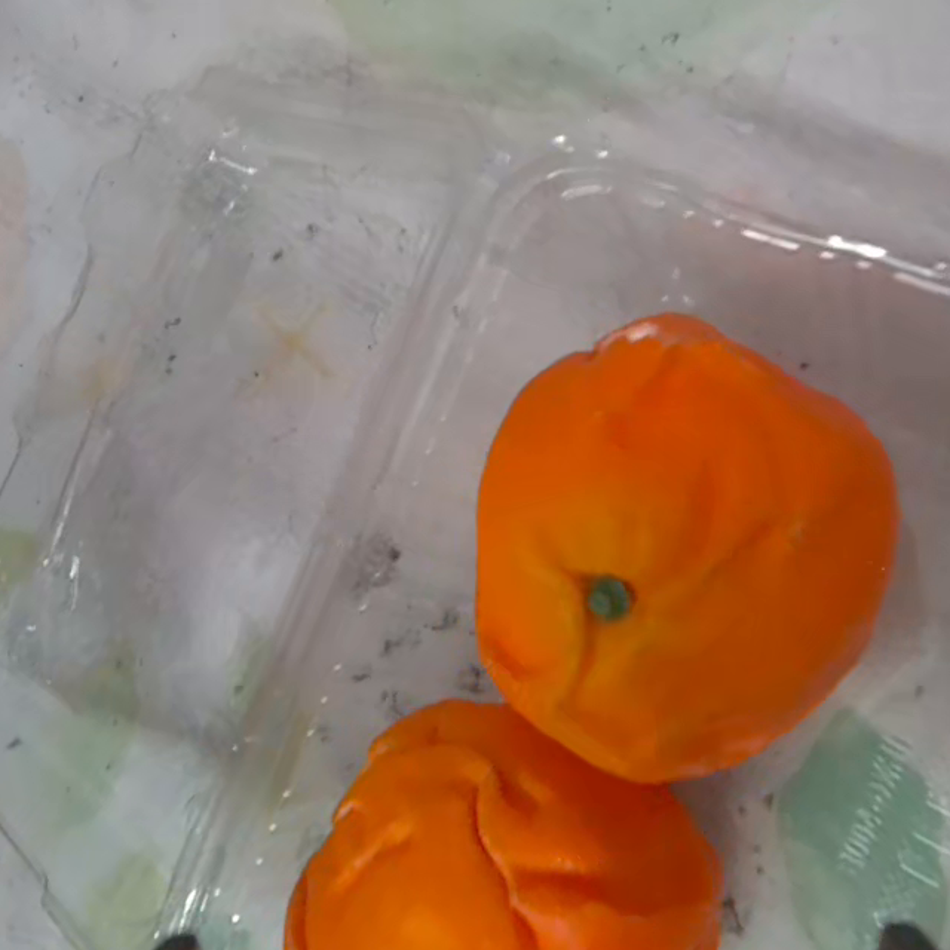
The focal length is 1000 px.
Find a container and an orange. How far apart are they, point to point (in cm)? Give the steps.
Container: at (355, 257), depth ≈ 25.7 cm
Orange: at (682, 486), depth ≈ 15.1 cm
Gap in the image plane ≈ 8.2 cm
Depth gap = 25.7 - 15.1 = 10.6 cm
Straight-line distance = sqrt(gap in the image plane^2 + depth gap^2) = sqrt(8.2^2 + 10.6^2) = 13.4 cm
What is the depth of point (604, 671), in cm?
15.2
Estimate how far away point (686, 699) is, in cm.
15.2
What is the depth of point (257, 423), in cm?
25.7
